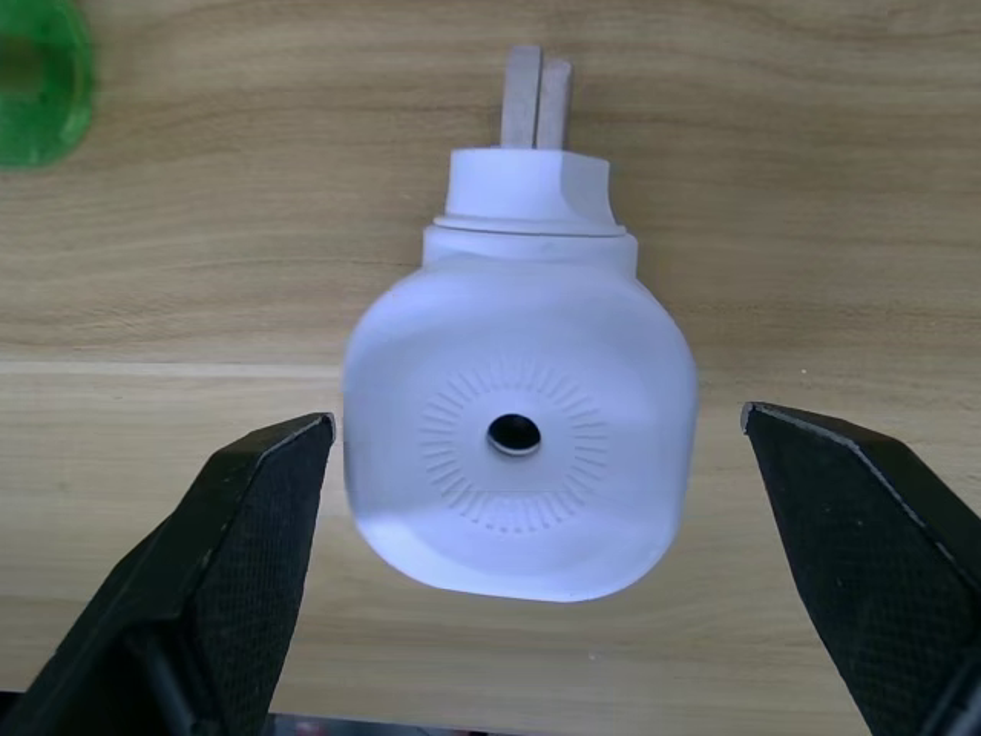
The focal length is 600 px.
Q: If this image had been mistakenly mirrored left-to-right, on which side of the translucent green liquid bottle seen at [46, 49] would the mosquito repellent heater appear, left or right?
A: Left.
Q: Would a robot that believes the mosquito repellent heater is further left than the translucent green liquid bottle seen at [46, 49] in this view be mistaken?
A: Yes.
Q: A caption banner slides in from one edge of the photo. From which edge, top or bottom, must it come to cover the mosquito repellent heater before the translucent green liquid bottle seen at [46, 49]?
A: Bottom.
